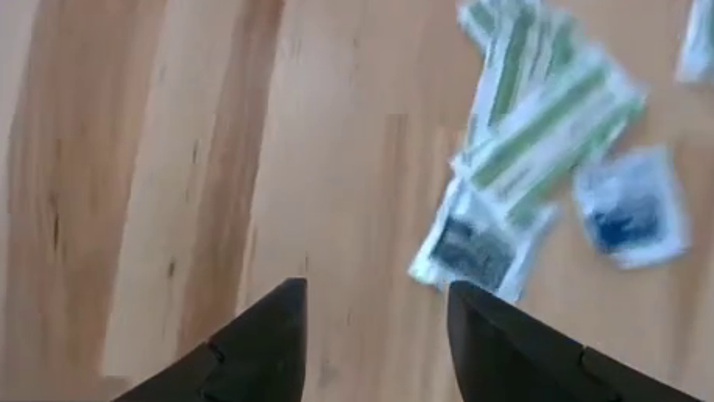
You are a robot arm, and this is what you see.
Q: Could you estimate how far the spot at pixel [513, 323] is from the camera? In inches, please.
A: roughly 3.3 inches
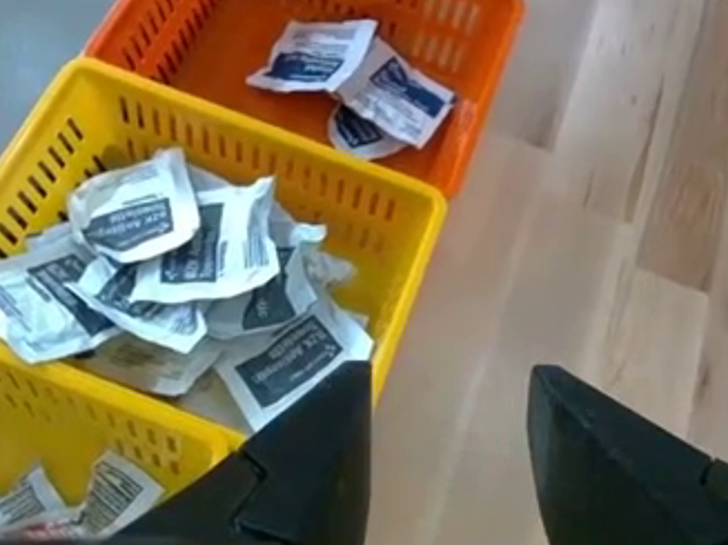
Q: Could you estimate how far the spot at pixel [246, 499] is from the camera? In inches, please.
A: roughly 2.6 inches
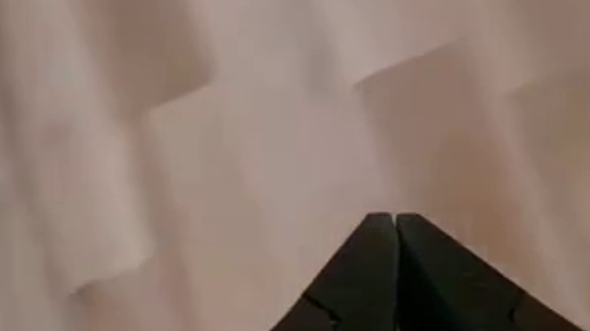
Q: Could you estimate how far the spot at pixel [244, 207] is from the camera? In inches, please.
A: roughly 8.7 inches
